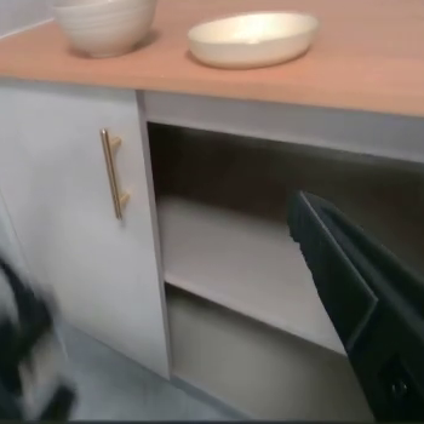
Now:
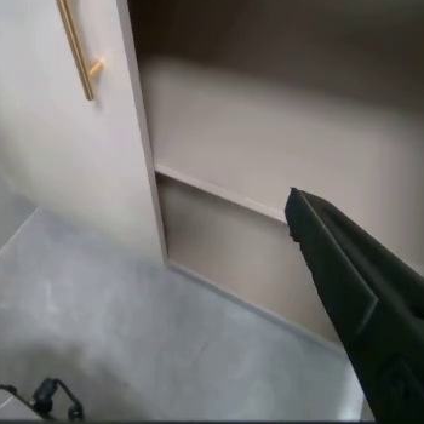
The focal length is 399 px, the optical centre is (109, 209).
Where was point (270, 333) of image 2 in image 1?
out of view
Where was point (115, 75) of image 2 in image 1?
[138, 203]
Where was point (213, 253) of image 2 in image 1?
[214, 366]
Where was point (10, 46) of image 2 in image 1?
[60, 178]
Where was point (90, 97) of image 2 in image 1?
[118, 216]
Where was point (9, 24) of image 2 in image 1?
[63, 164]
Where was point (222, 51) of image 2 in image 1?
[217, 193]
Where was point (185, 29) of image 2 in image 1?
[189, 176]
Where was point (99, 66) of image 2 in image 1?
[127, 196]
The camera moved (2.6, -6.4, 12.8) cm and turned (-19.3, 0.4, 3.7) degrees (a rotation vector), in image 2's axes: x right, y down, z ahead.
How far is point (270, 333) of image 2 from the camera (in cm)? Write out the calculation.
In image 1: out of view, so can't triangulate
Estimated depth ~ 81.2 cm
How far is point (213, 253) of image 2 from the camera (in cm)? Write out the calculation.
In image 1: (214, 366)
Lens distortion: small
Without the rotation = (214, 366) rotated by (19.3, -0.4, -3.7) degrees = (209, 218)
Shift in y = 218 - 253 = -35 px
Pixels from centre = 218 - 209 = 9 px
Depth = (focal length * move down - pixels from centre * move ahead) / shift = (399 * (-6.4) - 9 * 12.8) / (-35) = (-2553.6 - 115.2) / (-35) = -2668.8 / (-35) = 76.3 cm
